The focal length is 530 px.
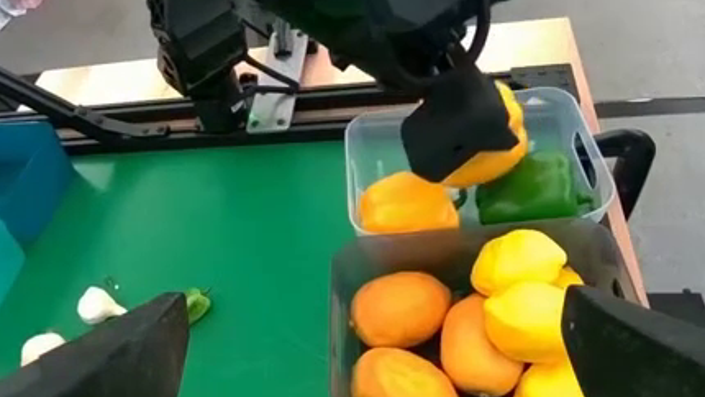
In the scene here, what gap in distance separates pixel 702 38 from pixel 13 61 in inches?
108.19

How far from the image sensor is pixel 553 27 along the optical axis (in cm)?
65.2

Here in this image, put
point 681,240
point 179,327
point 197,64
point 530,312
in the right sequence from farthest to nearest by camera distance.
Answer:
1. point 681,240
2. point 197,64
3. point 530,312
4. point 179,327

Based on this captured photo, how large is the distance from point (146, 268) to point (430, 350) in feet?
0.97

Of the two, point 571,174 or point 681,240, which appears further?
point 681,240

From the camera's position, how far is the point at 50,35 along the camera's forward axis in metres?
2.46

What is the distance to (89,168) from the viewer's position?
630mm

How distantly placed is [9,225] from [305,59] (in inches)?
15.51

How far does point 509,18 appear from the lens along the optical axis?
2.03m

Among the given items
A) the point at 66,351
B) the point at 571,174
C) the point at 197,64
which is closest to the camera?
the point at 66,351

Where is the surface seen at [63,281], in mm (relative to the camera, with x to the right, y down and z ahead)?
(-301, 86, 523)

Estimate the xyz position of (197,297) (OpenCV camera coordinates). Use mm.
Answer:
(-142, 90, 468)

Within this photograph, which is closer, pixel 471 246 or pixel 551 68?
pixel 471 246

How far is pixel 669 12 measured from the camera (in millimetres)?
1922

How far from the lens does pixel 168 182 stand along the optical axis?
595 mm

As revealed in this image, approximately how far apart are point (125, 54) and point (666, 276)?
6.982 feet

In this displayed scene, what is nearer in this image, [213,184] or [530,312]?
[530,312]

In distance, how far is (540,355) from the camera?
1.151ft

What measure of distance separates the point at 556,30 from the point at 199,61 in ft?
1.36

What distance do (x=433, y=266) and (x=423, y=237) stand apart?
0.03m

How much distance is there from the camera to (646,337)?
0.08 metres

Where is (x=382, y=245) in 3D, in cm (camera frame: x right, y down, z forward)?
(2.3, 3.8, 42.2)

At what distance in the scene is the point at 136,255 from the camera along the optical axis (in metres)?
0.53
